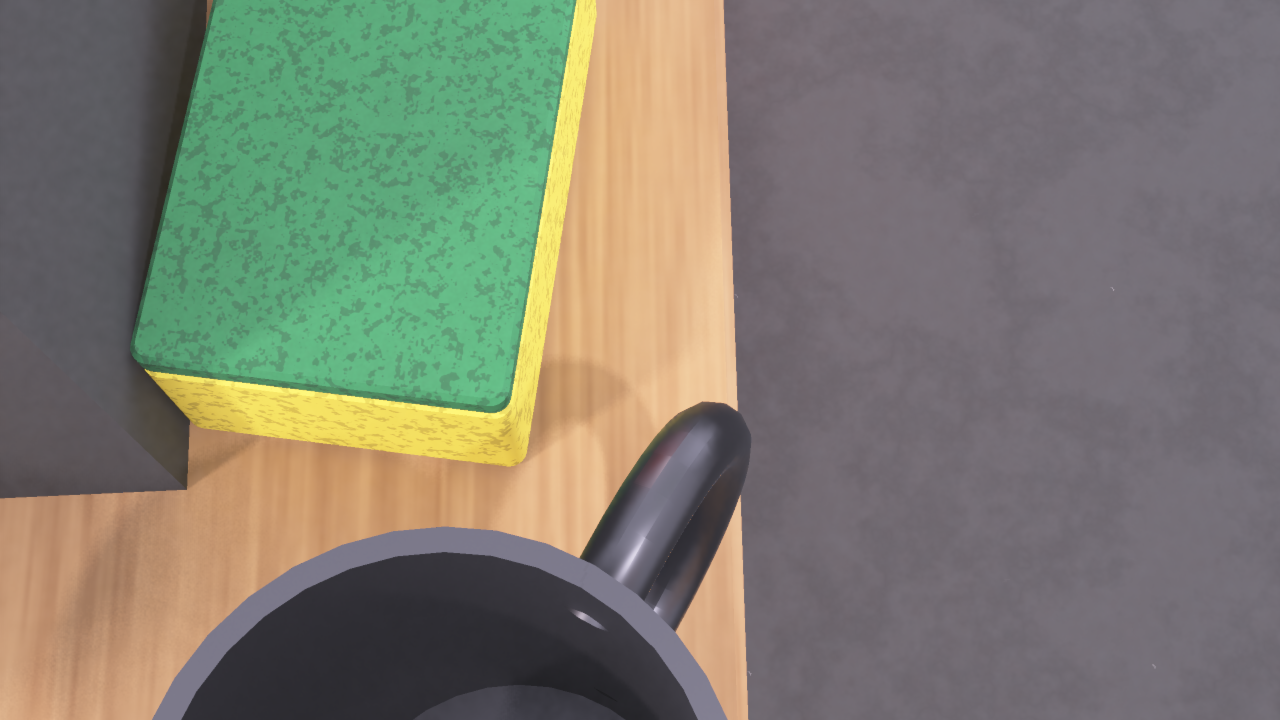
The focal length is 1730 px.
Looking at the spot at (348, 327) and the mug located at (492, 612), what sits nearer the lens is the mug located at (492, 612).
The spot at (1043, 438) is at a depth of 44.6 in.
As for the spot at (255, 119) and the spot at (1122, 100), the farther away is the spot at (1122, 100).
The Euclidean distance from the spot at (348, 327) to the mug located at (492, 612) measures 2.7 in.
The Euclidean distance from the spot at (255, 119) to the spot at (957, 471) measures 34.8 in.
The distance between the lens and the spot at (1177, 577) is 43.4 in.
